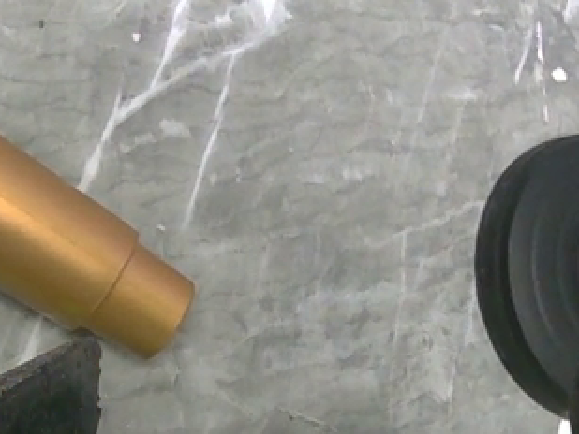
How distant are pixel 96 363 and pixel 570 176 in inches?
7.75

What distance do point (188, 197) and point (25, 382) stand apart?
5.08 inches

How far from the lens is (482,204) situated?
288 mm

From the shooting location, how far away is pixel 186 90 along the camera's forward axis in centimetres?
25.3

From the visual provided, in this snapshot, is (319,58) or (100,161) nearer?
(100,161)

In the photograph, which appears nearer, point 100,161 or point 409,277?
point 100,161

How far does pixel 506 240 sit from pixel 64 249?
14.8 centimetres

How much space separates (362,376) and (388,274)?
3.5 cm

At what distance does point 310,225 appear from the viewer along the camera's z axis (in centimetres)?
26.0

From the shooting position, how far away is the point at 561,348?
0.270m

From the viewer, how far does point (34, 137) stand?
0.763 ft

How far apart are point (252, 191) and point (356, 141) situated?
1.67 inches

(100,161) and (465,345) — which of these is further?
(465,345)

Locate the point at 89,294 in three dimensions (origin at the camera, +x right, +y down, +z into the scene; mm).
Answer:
(-49, 19, 203)

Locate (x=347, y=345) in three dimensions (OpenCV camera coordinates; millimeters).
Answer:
(19, 41, 257)

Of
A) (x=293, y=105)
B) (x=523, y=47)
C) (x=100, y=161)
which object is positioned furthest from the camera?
(x=523, y=47)

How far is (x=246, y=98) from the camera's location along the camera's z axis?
0.260m

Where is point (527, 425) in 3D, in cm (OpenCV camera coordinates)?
(8.5, 7.4, 27.8)

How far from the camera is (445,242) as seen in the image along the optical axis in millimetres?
279

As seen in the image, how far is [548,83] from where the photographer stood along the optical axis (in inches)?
12.27

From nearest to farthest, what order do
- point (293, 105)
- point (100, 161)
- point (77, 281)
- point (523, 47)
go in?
point (77, 281) < point (100, 161) < point (293, 105) < point (523, 47)

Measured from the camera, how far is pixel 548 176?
0.284m

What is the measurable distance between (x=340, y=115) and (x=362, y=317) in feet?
0.222
